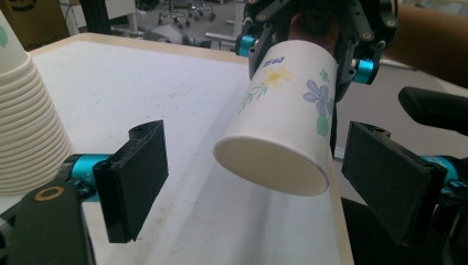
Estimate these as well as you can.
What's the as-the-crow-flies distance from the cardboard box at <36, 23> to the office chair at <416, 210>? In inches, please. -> The distance is about 106.0 inches.
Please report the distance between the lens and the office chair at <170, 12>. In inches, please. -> About 126.8 inches.
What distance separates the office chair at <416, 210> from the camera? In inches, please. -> It's roughly 3.1 inches from the lens.
